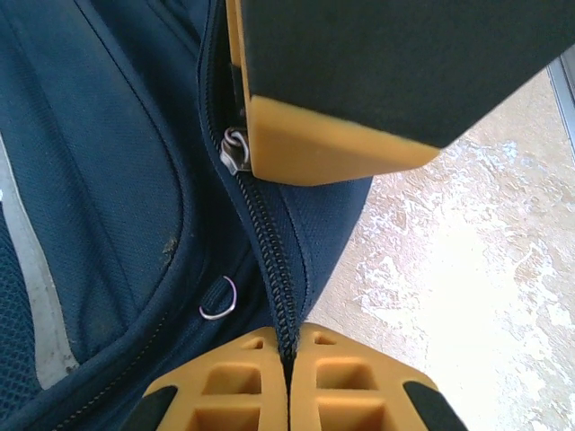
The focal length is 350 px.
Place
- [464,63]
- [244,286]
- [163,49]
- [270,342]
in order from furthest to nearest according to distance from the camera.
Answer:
[163,49] → [244,286] → [270,342] → [464,63]

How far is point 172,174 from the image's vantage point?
10.8cm

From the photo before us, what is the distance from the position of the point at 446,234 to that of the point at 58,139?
169mm

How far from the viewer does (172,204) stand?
10.4cm

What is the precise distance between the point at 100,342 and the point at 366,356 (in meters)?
0.071

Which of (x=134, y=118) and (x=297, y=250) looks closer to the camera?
(x=297, y=250)

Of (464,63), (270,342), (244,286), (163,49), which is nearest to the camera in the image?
(464,63)

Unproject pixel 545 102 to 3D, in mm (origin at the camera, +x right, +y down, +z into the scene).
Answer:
(152, -64, 200)

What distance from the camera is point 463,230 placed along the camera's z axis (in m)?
0.171

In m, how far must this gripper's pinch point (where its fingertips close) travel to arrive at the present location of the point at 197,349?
0.026

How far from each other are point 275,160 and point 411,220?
4.91 inches

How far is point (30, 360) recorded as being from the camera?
0.318 ft

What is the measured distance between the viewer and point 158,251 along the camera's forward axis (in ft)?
0.328

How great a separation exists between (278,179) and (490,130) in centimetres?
16.6

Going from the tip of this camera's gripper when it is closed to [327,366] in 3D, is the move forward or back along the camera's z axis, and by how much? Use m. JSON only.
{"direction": "back", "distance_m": 0.023}

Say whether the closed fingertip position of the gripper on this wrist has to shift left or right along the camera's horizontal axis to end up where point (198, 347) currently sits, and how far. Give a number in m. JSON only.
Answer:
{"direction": "left", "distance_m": 0.025}

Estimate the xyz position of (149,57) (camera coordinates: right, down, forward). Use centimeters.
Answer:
(-5.2, -6.0, 13.4)

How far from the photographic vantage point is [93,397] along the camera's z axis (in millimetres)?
93

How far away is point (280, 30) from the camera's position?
4.1 cm

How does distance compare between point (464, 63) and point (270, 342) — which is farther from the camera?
point (270, 342)

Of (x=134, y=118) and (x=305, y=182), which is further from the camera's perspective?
(x=134, y=118)

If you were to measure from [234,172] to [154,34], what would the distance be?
3.73 inches

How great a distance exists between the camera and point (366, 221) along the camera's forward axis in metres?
0.175

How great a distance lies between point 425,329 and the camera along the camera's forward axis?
0.153 m

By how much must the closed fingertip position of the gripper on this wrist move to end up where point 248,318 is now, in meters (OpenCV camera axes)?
(-0.011, -0.003, 0.011)

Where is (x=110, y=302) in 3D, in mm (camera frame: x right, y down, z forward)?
(-49, 25, 98)
